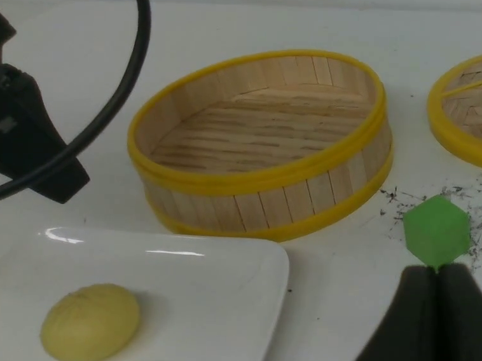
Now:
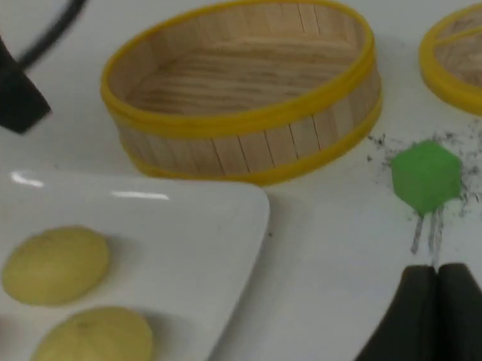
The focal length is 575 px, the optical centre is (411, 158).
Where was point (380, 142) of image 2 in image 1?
[392, 195]
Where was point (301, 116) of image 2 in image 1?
[318, 175]
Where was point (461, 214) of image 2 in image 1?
[471, 268]
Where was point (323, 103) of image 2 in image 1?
[339, 162]
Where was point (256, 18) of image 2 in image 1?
[273, 73]
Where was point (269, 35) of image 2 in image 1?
[285, 88]
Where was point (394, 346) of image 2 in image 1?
on the gripper
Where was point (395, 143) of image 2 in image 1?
[407, 196]
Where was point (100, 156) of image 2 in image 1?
[126, 209]
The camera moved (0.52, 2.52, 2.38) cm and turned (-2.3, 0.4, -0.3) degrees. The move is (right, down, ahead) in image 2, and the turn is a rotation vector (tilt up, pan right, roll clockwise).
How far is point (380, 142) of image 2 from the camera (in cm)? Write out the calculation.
Match in image 1: (392, 195)
Lens distortion: small
Without the rotation = (392, 195) rotated by (2.3, -0.4, 0.3) degrees = (388, 172)
Disparity in y = 172 - 142 = 30 px
Pixels from centre = 172 - 158 = 14 px
Depth = (focal length · move down - pixels from centre · move ahead) / disparity = (575 · 2.52 - 14 · 2.38) / 30 = (1449 - 33.32) / 30 = 1415.68 / 30 = 47.2 cm
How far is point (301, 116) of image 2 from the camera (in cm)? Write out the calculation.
Match in image 1: (318, 175)
Lens distortion: small
Without the rotation = (318, 175) rotated by (2.3, -0.4, 0.3) degrees = (314, 151)
Disparity in y = 151 - 116 = 35 px
Pixels from centre = 151 - 158 = -7 px
Depth = (focal length · move down - pixels from centre · move ahead) / disparity = (575 · 2.52 - (-7) · 2.38) / 35 = (1449 - (-16.66)) / 35 = 1465.66 / 35 = 41.9 cm
